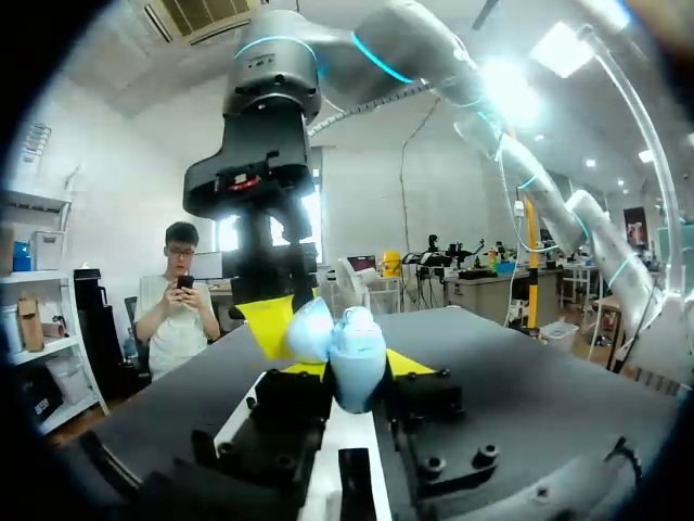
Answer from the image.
checking depth order, the surface at (454,220) or the surface at (384,264) nearer the camera? Answer in JSON. Answer: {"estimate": "surface at (384,264)"}
how far away is the surface at (384,264) from the surface at (352,258)
Use m. Answer in JSON. Answer: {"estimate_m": 0.40}
For this image, determine the depth of the surface at (347,461). Use m. Answer in JSON. Answer: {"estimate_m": 0.11}
Determine whether the surface at (352,258) is located at a distance greater than 4m from the camera. Answer in JSON. Answer: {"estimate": false}
Judging by depth only, is the surface at (223,182) nearer to the viewer than the surface at (375,416)? Answer in JSON. Answer: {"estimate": true}
